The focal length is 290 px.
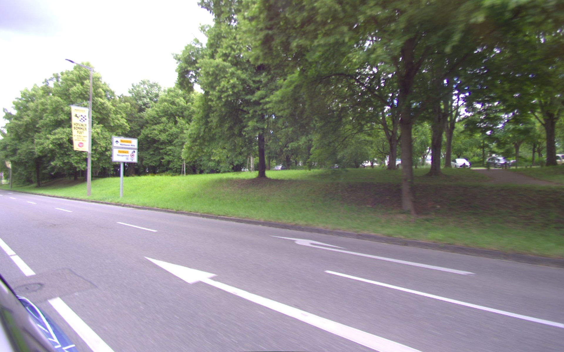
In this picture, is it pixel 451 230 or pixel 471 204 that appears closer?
pixel 451 230

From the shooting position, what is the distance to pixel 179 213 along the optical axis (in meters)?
13.0

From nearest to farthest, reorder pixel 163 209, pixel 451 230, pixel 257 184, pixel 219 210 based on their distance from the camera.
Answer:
1. pixel 451 230
2. pixel 219 210
3. pixel 163 209
4. pixel 257 184

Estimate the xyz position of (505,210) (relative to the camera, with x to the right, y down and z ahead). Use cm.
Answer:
(685, 104, 882)

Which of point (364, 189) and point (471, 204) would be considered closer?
point (471, 204)

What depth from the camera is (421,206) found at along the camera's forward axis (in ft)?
33.8

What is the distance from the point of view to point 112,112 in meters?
42.1

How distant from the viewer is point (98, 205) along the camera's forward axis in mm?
16904

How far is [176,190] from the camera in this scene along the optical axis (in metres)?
21.0

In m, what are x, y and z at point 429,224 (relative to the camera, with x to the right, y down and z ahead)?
(4.35, 1.37, 8.37)

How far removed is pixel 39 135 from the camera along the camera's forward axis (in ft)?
133

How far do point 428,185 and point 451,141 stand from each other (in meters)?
55.7

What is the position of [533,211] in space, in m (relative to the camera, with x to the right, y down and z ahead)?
(7.39, 1.02, 8.45)

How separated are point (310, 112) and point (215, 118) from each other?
8011 mm

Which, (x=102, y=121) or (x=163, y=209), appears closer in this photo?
(x=163, y=209)

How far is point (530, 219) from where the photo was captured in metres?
8.11

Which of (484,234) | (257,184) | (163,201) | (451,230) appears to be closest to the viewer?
(484,234)

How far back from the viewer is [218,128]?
70.5 ft

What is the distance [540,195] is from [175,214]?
13.2 meters

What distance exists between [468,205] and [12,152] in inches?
2385

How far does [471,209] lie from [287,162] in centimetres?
4025

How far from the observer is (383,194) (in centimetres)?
1211

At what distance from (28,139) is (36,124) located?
570 centimetres
